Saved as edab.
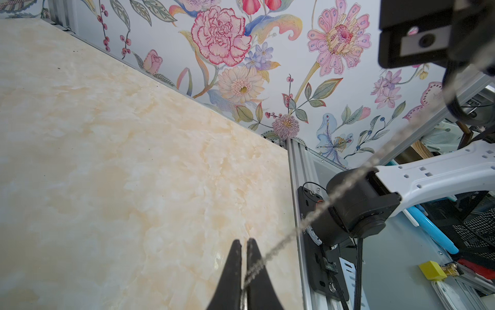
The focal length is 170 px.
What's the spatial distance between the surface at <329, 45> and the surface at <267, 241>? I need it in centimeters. Approximately 46.2 centimeters.
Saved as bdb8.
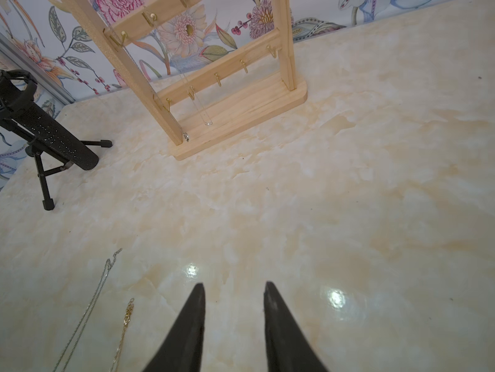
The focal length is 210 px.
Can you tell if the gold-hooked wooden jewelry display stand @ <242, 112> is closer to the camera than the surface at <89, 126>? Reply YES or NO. YES.
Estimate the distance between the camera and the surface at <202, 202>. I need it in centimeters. Approximately 29.7 centimeters.
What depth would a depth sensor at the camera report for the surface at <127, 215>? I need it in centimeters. Approximately 32.9 centimeters.
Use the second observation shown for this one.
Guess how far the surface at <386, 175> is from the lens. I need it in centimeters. Approximately 24.3 centimeters.
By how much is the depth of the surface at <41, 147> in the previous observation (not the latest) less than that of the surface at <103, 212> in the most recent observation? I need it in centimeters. 11.9 centimeters.
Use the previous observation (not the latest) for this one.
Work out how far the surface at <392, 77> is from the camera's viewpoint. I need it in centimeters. Approximately 46.6 centimeters.
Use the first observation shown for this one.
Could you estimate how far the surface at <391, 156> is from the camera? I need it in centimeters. Approximately 56.4 centimeters.
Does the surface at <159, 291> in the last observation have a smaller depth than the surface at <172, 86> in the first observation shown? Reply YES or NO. YES.
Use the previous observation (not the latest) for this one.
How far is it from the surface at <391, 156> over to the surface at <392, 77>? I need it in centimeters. Approximately 23.9 centimeters.
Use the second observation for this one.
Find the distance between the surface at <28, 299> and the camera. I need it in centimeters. Approximately 30.9 centimeters.
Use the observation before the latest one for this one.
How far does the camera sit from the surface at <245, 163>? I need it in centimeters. Approximately 39.9 centimeters.
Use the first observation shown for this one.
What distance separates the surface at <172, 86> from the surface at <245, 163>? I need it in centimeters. Approximately 36.1 centimeters.
